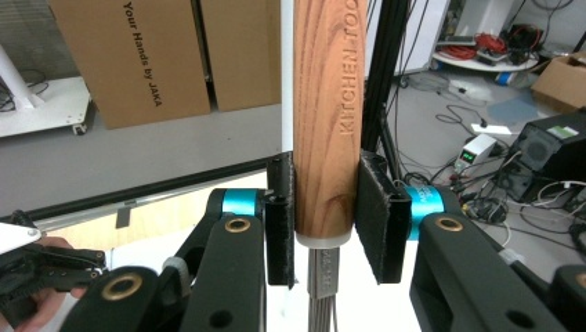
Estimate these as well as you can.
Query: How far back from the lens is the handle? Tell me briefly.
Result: Roughly 9.2 centimeters.
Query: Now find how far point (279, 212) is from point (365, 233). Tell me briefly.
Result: Somewhere around 3.0 centimeters.
